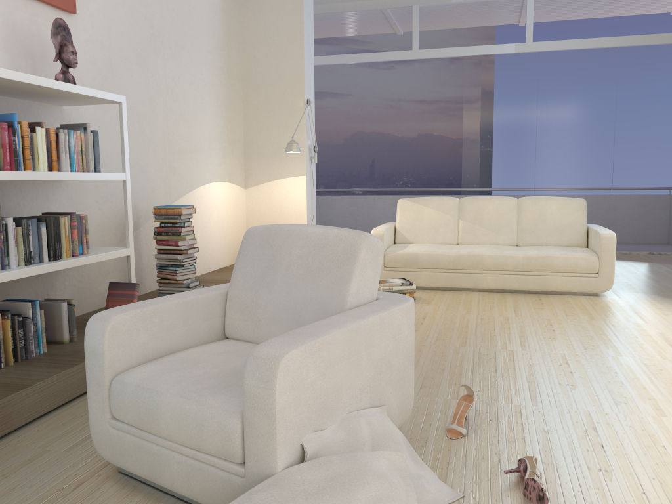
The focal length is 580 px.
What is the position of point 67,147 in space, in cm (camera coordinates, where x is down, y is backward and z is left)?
(-56, -314, 145)

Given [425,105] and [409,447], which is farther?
[425,105]

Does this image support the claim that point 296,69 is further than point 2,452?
Yes

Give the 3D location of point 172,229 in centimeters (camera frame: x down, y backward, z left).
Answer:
(-17, -428, 121)

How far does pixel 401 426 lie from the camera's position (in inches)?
90.1

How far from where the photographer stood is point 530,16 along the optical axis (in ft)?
25.7

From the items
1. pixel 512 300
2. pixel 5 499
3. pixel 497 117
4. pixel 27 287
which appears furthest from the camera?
pixel 497 117

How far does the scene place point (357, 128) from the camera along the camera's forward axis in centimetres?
1348

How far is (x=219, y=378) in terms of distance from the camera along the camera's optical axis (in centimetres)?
193

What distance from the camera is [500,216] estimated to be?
5810 millimetres

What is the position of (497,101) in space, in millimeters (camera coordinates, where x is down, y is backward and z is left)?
(-2098, -8107, -2253)

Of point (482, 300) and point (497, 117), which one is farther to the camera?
point (497, 117)

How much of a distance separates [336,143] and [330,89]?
1199 mm

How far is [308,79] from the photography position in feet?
20.5

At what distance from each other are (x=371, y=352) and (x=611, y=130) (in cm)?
708

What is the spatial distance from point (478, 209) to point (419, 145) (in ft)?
28.4

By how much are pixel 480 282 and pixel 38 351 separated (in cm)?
371

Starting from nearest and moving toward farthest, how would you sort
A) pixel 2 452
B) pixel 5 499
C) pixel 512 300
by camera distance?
1. pixel 5 499
2. pixel 2 452
3. pixel 512 300

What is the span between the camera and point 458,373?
3.13 metres

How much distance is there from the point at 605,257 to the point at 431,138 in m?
9.75

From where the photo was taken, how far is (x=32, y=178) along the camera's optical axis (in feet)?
9.31

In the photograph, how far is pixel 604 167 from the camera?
7865 millimetres

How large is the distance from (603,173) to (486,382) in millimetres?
5923
